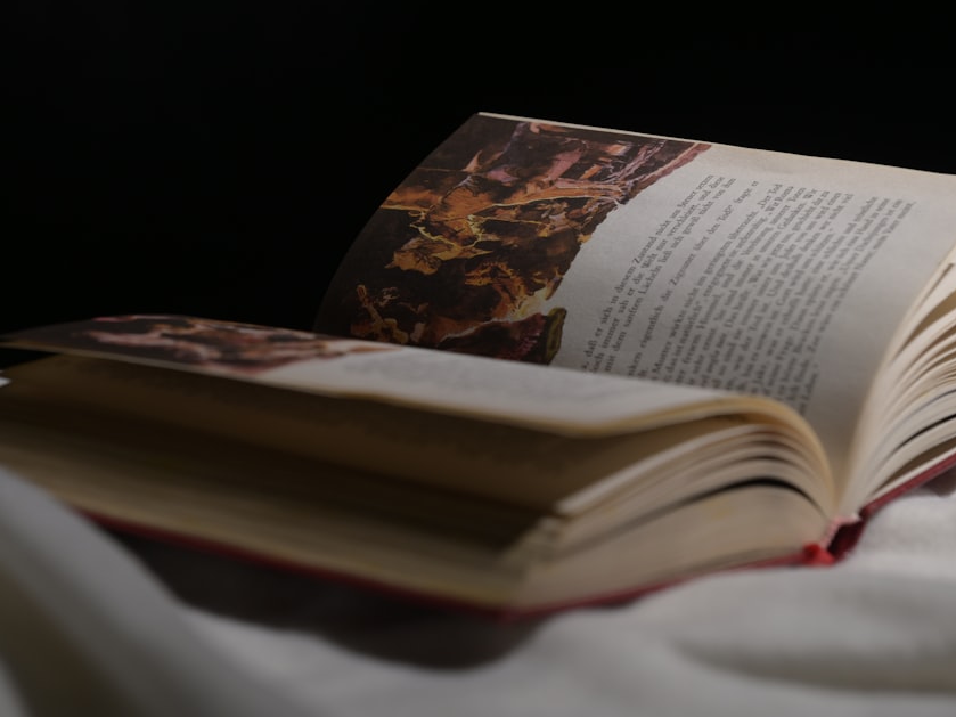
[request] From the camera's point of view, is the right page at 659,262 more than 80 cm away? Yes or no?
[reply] No
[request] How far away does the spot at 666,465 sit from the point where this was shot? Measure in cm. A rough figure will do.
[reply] 45 cm
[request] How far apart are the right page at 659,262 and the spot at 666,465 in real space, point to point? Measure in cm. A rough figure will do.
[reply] 12 cm
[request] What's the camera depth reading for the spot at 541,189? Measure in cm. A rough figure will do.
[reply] 61 cm
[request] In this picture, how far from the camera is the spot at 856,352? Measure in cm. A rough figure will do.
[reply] 51 cm
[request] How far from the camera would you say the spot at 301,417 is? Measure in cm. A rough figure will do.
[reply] 49 cm
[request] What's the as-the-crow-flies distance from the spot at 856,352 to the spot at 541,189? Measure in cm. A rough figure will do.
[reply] 14 cm
